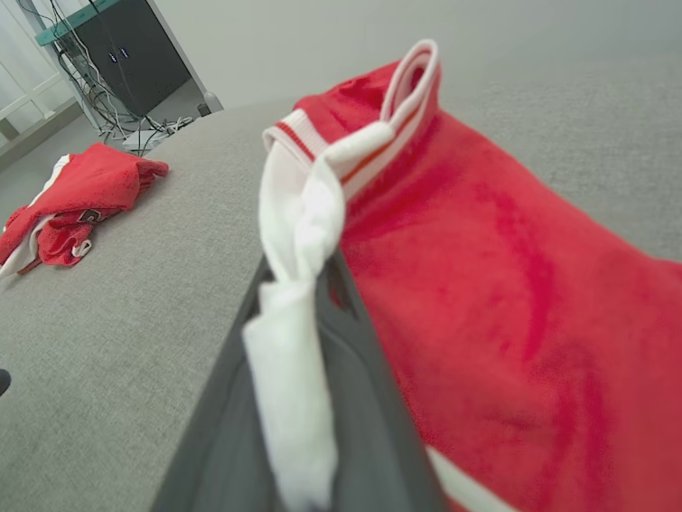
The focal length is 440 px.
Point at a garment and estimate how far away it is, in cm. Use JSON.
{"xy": [98, 180], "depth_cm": 38.9}
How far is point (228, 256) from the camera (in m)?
0.285
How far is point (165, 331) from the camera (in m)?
0.252
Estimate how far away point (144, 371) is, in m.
0.235
